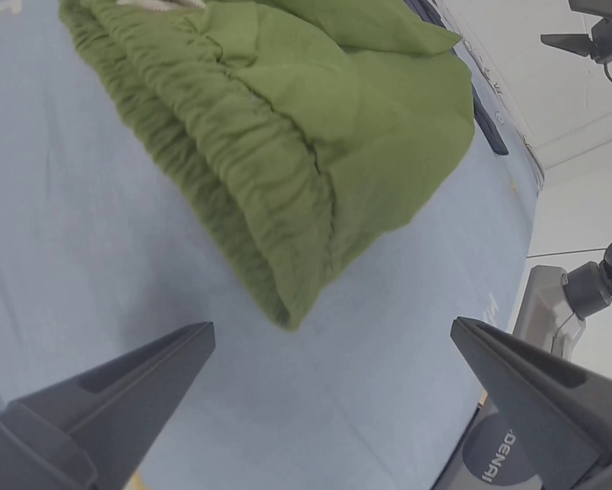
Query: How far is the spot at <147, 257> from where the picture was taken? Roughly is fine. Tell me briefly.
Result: The depth of the spot at <147, 257> is 0.10m.
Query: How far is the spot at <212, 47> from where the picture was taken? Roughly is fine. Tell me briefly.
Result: The depth of the spot at <212, 47> is 0.07m.
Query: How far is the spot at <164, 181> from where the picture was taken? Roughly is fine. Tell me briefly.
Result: The depth of the spot at <164, 181> is 0.10m.
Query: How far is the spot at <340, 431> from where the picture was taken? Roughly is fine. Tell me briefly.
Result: The depth of the spot at <340, 431> is 0.12m.
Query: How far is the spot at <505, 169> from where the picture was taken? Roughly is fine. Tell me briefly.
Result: The depth of the spot at <505, 169> is 0.39m.
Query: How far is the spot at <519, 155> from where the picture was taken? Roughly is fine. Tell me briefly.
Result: The depth of the spot at <519, 155> is 0.49m.
